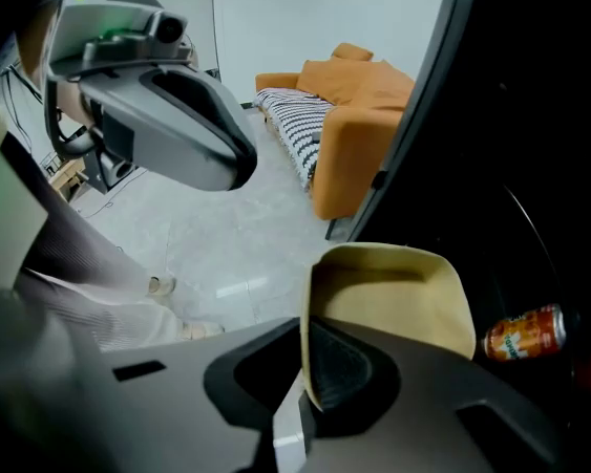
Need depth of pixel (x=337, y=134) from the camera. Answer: 33.0 cm or so.
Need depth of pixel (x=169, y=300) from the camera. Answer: 55.7 cm or so.
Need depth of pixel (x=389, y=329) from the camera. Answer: 12.3 cm or so.
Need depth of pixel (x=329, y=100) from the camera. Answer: 90.4 cm or so.
